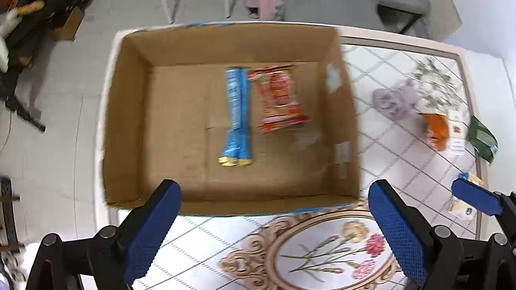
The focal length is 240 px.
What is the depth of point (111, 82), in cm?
27.4
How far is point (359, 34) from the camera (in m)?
0.463
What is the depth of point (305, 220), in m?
0.359
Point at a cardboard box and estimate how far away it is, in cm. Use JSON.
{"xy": [167, 122], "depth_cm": 36.9}
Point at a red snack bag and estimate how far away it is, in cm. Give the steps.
Pixel: (275, 82)
Edge pixels: (268, 66), (284, 126)
Apparent size = √((284 - 268)² + (126 - 66)²) = 62 px
Real size ≈ 10.0 cm
Depth = focal length · real size / apparent size = 240 · 10.0 / 62 = 38.7 cm
